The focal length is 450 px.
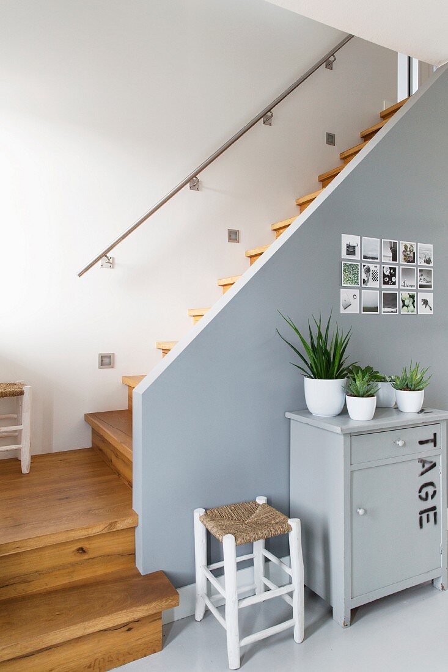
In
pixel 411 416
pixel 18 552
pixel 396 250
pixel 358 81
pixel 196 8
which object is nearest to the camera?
pixel 18 552

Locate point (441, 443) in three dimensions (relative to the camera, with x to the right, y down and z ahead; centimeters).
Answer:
(93, 46, 193)

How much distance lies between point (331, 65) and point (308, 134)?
0.57m

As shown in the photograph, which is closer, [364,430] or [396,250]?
[364,430]

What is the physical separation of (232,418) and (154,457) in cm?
36

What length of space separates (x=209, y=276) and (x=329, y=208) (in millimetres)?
1065

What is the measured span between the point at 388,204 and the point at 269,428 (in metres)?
1.25

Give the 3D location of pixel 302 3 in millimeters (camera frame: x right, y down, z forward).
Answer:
(317, -1338, 1824)

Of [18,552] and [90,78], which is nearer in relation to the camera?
[18,552]

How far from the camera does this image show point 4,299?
7.78 feet

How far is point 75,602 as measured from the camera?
59.1 inches

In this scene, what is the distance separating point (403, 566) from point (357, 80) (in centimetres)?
332

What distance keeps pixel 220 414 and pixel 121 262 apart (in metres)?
1.27

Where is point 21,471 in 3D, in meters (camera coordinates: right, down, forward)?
(-0.97, 0.65, 2.18)

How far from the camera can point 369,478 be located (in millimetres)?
1745

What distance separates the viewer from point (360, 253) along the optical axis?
2.17m

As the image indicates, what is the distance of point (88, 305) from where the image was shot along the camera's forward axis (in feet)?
8.47

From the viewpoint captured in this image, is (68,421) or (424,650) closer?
(424,650)

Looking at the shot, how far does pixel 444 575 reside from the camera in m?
1.95

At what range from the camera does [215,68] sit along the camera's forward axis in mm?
2904

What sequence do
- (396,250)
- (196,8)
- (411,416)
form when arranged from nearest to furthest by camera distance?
(411,416) → (396,250) → (196,8)

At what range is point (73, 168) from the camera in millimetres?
2508

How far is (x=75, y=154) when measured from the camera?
8.24 feet
